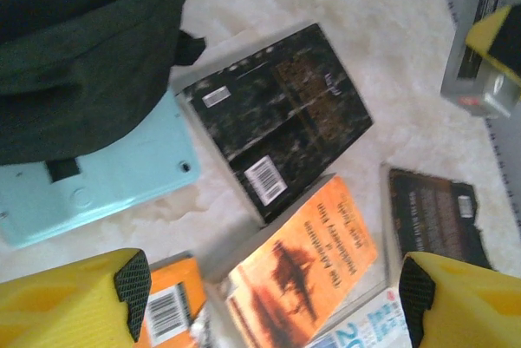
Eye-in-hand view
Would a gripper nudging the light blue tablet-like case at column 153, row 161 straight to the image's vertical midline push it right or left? Right
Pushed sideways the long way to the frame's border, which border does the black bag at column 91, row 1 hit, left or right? Right
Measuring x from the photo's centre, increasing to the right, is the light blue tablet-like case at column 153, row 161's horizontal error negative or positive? Negative
